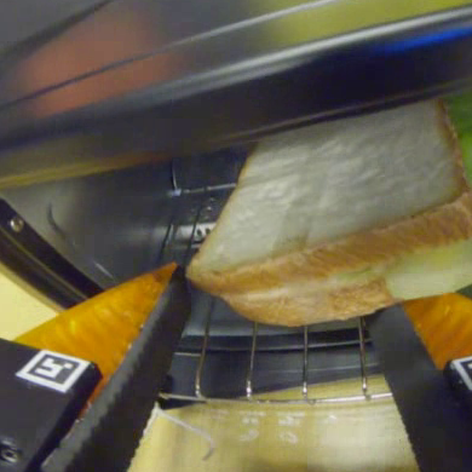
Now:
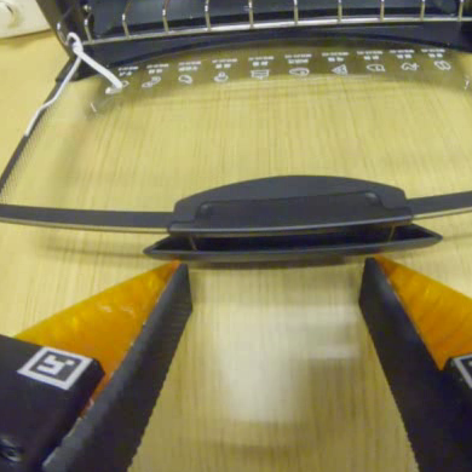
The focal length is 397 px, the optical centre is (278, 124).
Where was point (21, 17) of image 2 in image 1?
hidden
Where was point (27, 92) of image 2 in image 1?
hidden
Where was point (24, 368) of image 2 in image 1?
on the gripper
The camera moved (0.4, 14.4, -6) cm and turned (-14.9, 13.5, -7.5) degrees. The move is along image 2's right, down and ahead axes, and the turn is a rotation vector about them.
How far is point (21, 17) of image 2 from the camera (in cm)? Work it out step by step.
Same point in image 1: hidden, so can't triangulate
Estimated depth ≈ 27.4 cm
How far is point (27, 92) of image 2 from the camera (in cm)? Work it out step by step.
Same point in image 1: hidden, so can't triangulate
Estimated depth ≈ 24.4 cm
